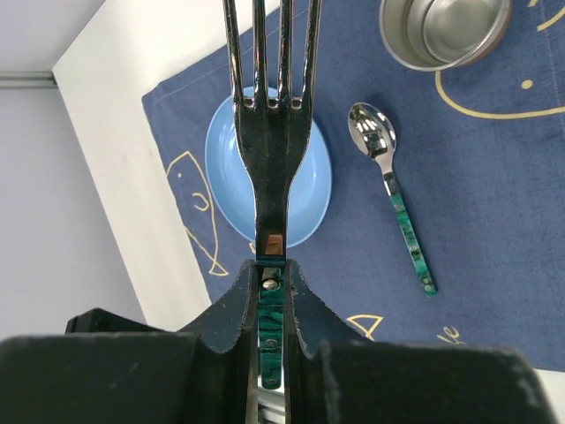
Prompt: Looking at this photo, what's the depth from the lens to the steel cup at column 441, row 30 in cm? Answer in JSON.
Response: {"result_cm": 28.8}

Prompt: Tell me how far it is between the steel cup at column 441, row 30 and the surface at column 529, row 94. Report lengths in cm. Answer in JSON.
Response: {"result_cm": 8.7}

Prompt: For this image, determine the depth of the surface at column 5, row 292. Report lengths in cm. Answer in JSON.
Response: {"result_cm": 69.1}

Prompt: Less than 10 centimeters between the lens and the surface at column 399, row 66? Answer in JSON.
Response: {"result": false}

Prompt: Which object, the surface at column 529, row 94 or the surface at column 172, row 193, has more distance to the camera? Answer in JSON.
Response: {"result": "surface at column 172, row 193"}

